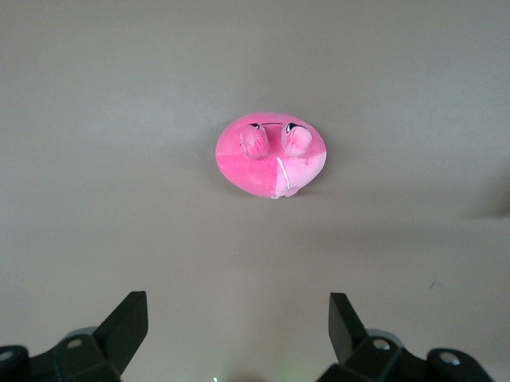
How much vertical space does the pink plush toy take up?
18.7 centimetres
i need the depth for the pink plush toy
47.7 centimetres
